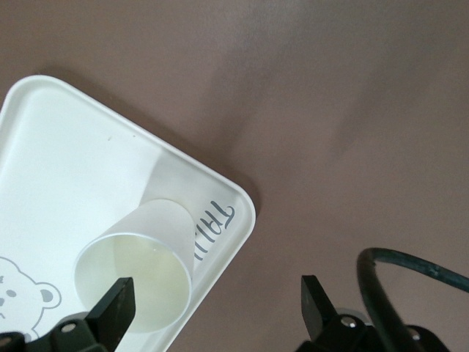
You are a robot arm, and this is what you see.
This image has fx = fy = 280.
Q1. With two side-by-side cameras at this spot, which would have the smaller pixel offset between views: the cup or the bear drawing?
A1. The bear drawing

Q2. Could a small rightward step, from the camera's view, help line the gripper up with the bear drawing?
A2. No

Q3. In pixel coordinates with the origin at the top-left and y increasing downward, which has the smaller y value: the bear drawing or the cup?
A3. The cup

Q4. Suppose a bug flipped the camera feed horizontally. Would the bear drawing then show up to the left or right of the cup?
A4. Right

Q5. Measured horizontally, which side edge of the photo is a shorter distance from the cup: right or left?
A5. Left

